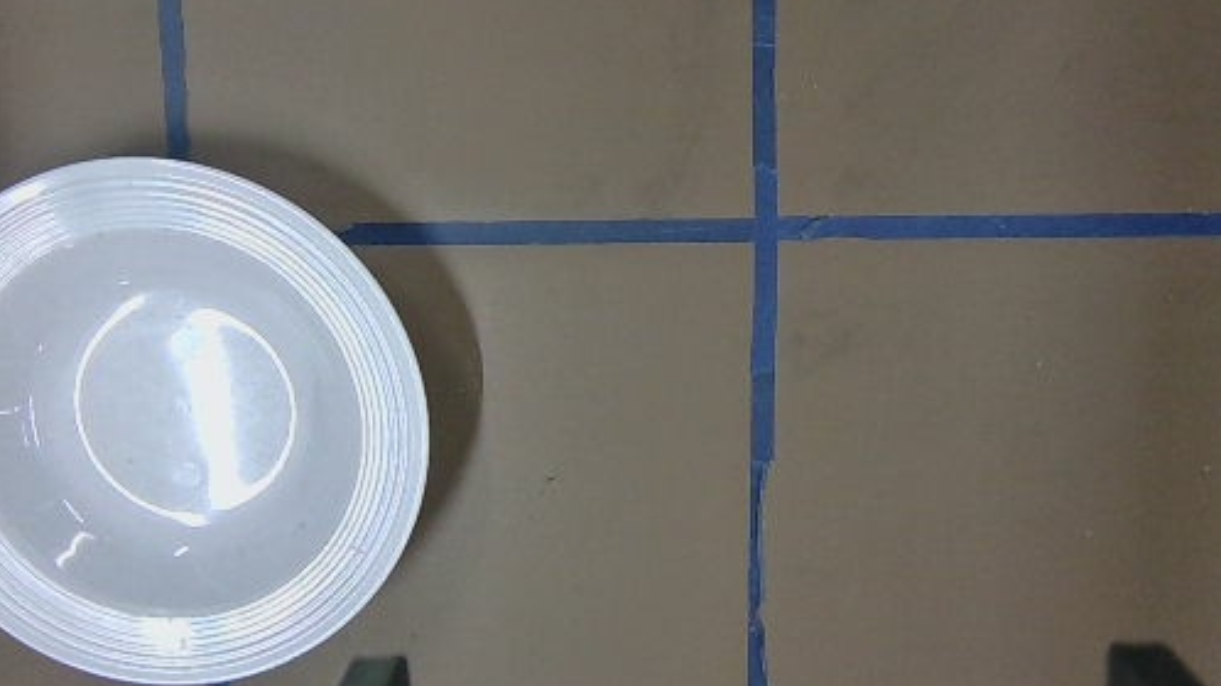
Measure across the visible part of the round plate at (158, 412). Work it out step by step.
Real size ≈ 22.3 cm
Edge pixels: (154, 160), (154, 682)
Size in pixels = 682 − 160 = 522 px
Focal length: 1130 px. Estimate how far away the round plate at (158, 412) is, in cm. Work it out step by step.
Depth = focal length × real size / size in pixels = 1130 × 22.3 / 522 = 48.3 cm
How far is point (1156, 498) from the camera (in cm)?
49.8
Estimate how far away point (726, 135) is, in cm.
47.2
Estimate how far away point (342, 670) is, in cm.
51.2
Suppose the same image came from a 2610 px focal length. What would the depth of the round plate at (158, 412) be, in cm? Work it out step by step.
Depth = focal length × real size / size in pixels = 2610 × 22.3 / 522 = 111.5 cm
